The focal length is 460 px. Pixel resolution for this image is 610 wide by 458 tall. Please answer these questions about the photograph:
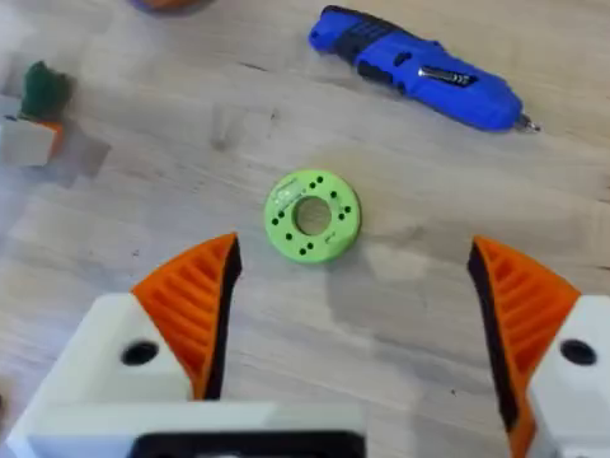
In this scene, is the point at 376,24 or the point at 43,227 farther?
the point at 43,227

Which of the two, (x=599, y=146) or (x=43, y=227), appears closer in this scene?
(x=599, y=146)

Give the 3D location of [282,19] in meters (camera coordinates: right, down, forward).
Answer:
(-0.021, -0.208, 0.467)

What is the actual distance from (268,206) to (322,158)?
0.071 metres

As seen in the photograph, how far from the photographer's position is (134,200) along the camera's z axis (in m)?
0.489

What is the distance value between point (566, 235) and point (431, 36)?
0.232 m

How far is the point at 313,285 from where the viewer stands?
459 mm

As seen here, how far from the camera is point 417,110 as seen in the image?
1.459 ft

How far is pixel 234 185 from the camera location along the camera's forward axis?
1.551 ft

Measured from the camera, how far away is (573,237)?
1.377ft

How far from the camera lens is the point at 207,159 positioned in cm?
47.7

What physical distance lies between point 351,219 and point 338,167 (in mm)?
57

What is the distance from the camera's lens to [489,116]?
39.3 cm

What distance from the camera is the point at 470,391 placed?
0.433 metres

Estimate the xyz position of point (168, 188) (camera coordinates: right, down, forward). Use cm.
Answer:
(-13.7, -4.0, 48.4)

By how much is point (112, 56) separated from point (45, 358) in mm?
318

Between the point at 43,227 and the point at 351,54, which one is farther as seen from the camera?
the point at 43,227

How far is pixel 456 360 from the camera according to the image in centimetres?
43.6

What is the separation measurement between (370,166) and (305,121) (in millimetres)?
78

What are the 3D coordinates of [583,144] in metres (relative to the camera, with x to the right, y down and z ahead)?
(0.265, -0.081, 0.419)

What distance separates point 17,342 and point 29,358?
21 millimetres
